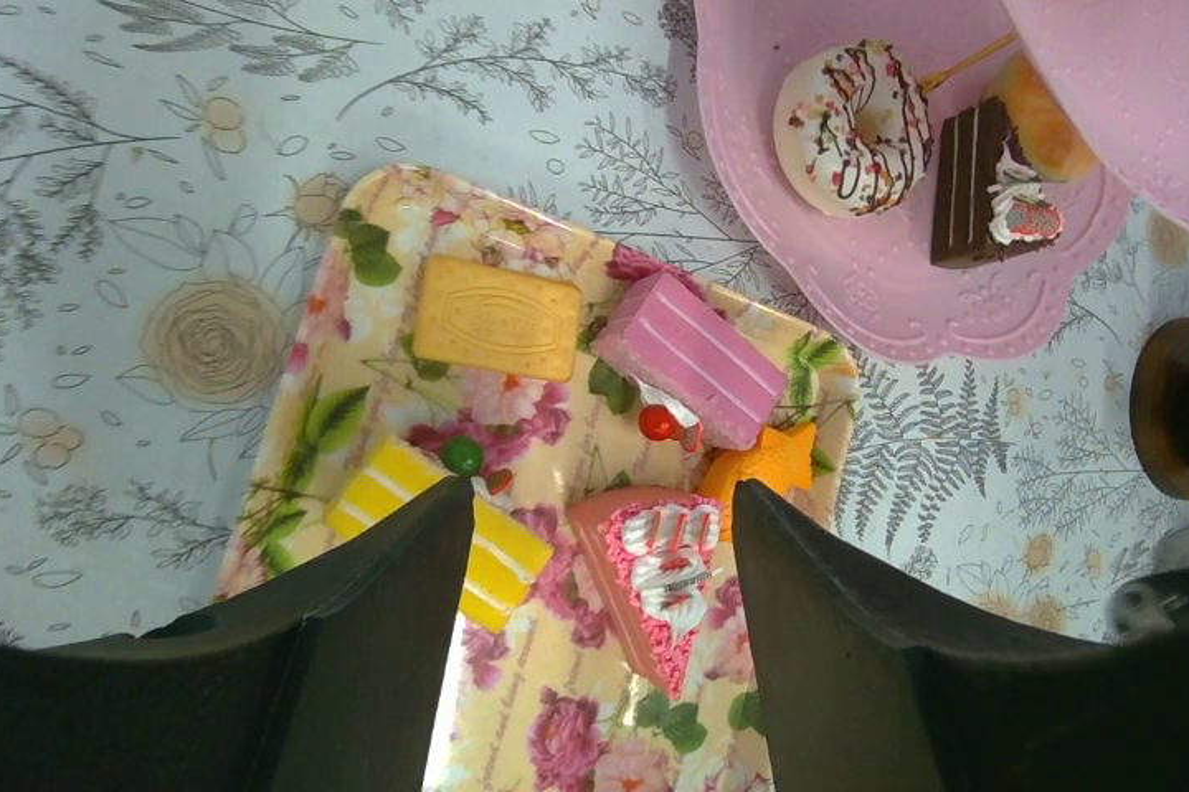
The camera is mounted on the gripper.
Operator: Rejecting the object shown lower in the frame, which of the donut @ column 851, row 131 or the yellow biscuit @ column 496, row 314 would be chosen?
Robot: The donut
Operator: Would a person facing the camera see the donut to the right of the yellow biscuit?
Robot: No
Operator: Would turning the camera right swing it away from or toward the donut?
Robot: Toward
